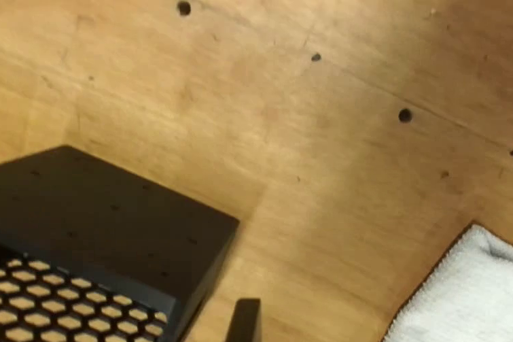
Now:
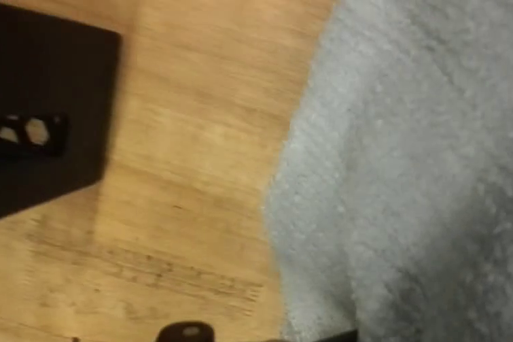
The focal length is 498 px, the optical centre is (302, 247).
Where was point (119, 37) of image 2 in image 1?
[238, 221]
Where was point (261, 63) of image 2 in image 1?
[331, 252]
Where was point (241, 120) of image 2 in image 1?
[311, 283]
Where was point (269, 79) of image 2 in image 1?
[334, 262]
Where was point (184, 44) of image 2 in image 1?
[282, 233]
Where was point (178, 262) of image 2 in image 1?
out of view
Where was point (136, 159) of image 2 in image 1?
[233, 294]
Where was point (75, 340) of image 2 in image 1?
out of view
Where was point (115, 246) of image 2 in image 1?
out of view
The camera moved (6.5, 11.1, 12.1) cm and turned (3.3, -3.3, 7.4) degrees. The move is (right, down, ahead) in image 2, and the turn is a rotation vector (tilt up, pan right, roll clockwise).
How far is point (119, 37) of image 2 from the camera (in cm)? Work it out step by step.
In image 1: (238, 221)
Lens distortion: small
With the camera's turn undone = (238, 221) rotated by (-3.3, 3.3, -7.4) degrees = (266, 256)
Parallax in y = 256 - 37 = 219 px
Pixels from centre = 256 - 247 = 9 px
Depth = (focal length * move down - pixels from centre * move ahead) / parallax = (498 * 11.1 - 9 * 12.1) / 219 = (5527.8 - 108.9) / 219 = 5418.9 / 219 = 24.7 cm
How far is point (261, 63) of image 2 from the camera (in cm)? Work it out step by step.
In image 1: (331, 252)
Lens distortion: small
With the camera's turn undone = (331, 252) rotated by (-3.3, 3.3, -7.4) degrees = (362, 275)
Parallax in y = 275 - 63 = 212 px
Pixels from centre = 275 - 247 = 28 px
Depth = (focal length * move down - pixels from centre * move ahead) / parallax = (498 * 11.1 - 28 * 12.1) / 212 = (5527.8 - 338.8) / 212 = 5189 / 212 = 24.5 cm
